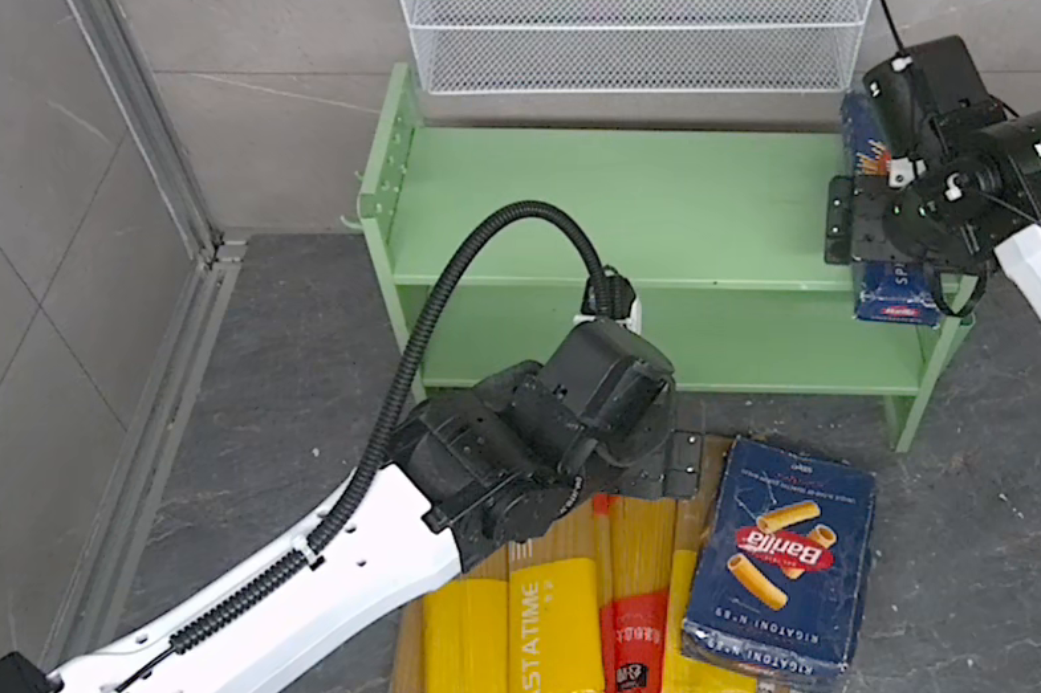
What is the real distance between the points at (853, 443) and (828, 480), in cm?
13.7
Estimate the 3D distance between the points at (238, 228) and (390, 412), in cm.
86.3
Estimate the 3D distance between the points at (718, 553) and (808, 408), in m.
0.266
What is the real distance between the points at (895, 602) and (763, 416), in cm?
23.9
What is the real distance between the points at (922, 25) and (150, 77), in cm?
85.3
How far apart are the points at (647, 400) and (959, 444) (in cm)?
59.8
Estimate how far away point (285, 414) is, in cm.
105.5
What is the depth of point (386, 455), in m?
0.495
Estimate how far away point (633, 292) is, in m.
0.670
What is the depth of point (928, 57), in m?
0.594
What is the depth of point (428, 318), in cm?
51.3
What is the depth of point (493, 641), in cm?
85.4
